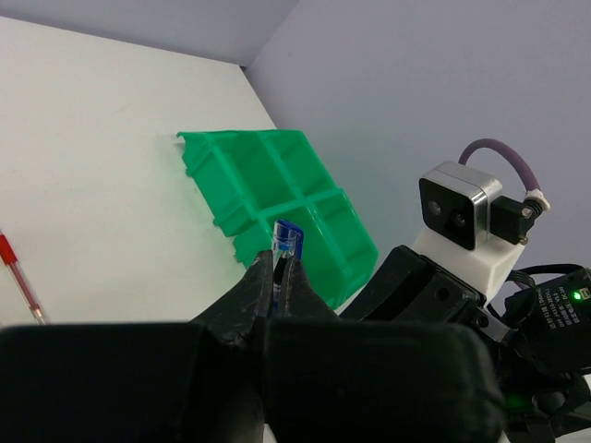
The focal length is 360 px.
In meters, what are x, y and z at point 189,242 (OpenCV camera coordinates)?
(-0.144, 0.024, 0.494)

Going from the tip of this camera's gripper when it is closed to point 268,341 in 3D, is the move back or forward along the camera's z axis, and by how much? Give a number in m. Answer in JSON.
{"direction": "back", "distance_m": 0.109}

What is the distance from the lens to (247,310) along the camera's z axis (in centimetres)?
8.8

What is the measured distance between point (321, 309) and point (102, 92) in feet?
1.84

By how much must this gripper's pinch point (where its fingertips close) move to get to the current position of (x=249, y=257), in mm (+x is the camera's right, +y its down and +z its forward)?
(-59, 29, 371)

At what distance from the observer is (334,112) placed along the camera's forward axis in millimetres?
760

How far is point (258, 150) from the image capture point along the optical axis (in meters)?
0.60

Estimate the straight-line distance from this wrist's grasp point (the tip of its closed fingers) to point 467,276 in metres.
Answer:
0.12

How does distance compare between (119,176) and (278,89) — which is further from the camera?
(278,89)

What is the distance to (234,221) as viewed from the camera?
0.52m

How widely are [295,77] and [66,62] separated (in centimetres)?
44.4

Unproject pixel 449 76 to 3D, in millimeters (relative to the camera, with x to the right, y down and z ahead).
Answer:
(265, -257, 621)

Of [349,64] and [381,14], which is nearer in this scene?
[381,14]

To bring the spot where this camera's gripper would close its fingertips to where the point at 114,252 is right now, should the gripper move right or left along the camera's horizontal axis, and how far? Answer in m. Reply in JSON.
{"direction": "left", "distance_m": 0.203}

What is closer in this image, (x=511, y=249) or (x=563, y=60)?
(x=511, y=249)

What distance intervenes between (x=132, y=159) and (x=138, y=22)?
27.0 cm

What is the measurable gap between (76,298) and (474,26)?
68.7 centimetres

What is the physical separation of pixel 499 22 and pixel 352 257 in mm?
452

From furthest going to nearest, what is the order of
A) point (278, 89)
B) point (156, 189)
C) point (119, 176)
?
1. point (278, 89)
2. point (156, 189)
3. point (119, 176)

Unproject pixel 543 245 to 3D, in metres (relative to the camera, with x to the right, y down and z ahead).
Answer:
(0.410, 0.033, 0.594)

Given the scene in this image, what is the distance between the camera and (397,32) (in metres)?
0.65

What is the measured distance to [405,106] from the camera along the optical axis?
674 millimetres

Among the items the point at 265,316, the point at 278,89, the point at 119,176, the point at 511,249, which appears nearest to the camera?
the point at 265,316

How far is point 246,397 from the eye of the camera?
0.06m

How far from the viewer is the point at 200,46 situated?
0.72 metres

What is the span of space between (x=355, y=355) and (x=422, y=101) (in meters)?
0.70

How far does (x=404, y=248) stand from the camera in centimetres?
22.3
